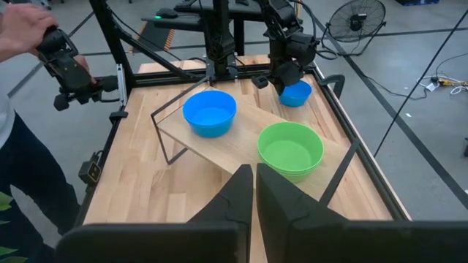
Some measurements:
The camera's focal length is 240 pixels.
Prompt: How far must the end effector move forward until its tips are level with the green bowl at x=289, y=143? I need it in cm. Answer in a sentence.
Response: The approach depth from the fingertips to the green bowl at x=289, y=143 is about 34.8 centimeters.

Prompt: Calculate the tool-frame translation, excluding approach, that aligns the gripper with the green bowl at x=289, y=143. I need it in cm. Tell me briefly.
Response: It's 10.6 centimeters right and 13.4 centimeters down.

